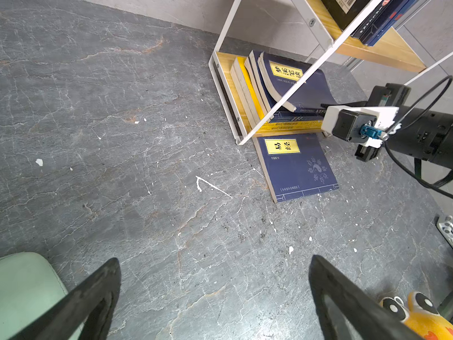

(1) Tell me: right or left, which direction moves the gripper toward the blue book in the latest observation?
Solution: right
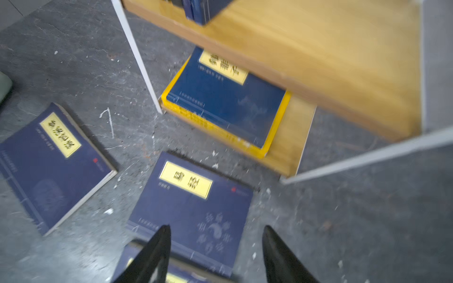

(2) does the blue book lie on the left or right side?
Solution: left
